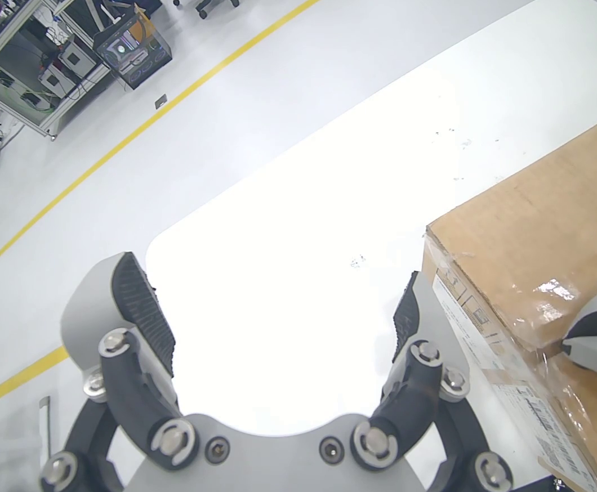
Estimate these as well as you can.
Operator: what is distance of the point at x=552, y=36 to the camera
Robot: I'd say 431 mm.
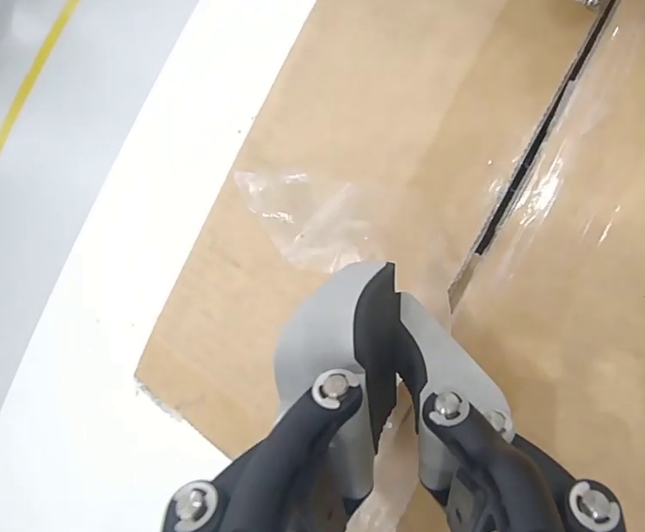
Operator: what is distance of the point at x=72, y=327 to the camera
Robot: I'd say 494 mm.
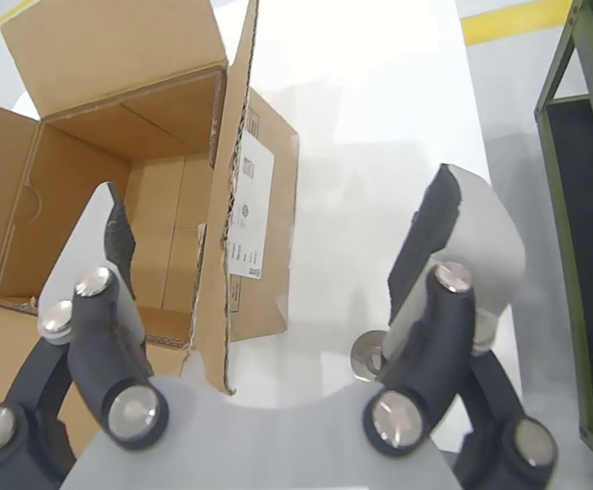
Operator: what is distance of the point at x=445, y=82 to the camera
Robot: I'd say 361 mm.
